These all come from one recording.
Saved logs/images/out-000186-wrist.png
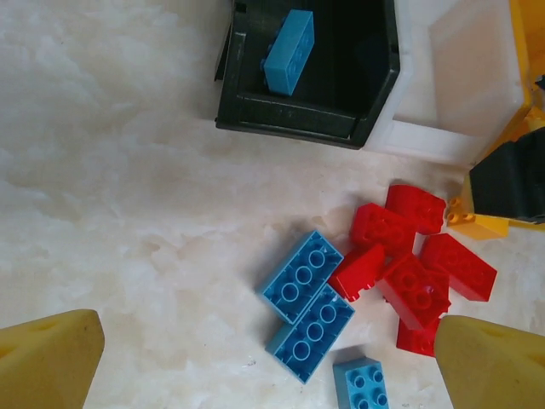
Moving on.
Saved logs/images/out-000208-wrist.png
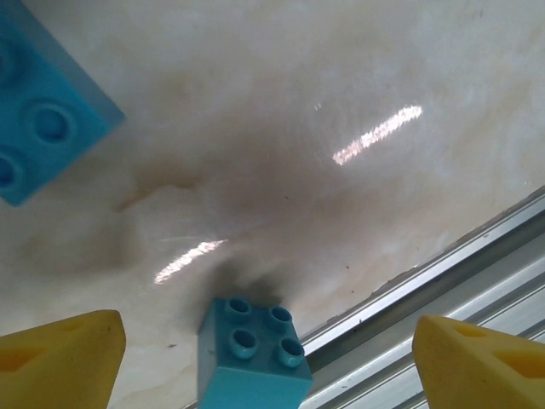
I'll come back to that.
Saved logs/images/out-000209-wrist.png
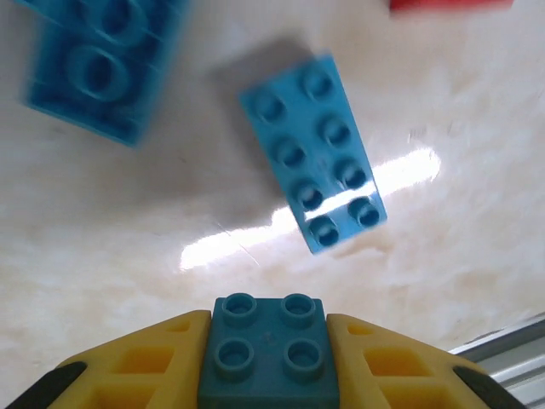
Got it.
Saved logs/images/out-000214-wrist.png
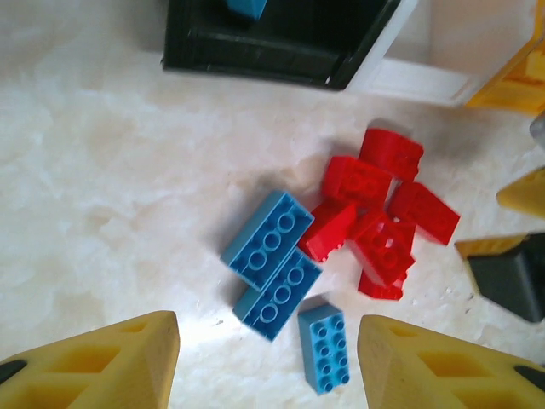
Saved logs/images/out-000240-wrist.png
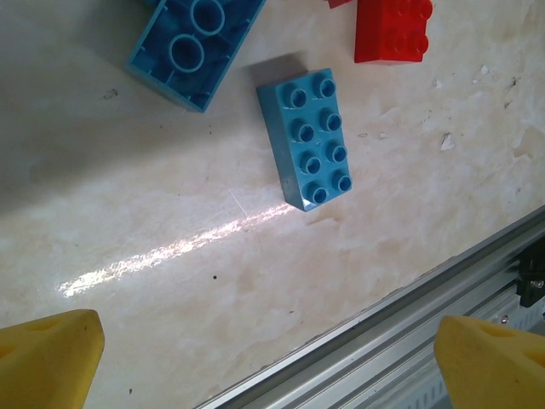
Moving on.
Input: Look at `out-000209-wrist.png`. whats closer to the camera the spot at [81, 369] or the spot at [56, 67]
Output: The spot at [81, 369]
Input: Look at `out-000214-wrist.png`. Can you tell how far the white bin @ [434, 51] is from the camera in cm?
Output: 28.9 cm
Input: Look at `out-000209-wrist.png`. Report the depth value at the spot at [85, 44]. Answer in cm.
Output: 9.0 cm
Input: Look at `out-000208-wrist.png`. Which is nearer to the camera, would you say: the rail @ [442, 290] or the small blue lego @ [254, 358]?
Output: The small blue lego
